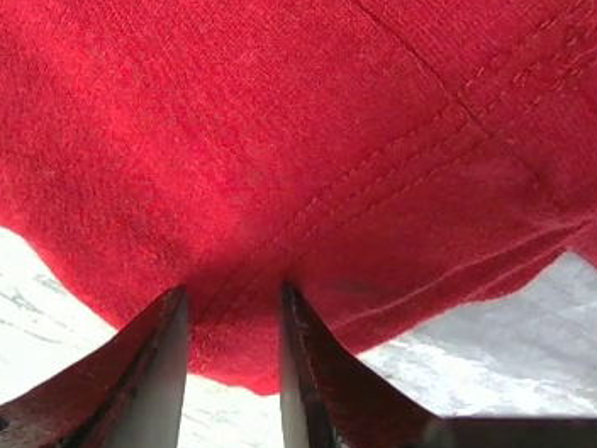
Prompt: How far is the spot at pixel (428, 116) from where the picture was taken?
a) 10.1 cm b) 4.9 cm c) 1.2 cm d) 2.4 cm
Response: a

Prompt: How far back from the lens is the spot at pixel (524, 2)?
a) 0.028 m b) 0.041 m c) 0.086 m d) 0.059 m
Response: c

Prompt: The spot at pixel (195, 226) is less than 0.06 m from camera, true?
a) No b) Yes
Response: a

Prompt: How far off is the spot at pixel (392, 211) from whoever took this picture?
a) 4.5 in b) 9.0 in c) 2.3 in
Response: a

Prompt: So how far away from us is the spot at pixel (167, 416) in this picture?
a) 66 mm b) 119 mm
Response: b

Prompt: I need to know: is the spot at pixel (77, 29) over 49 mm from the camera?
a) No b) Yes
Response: b

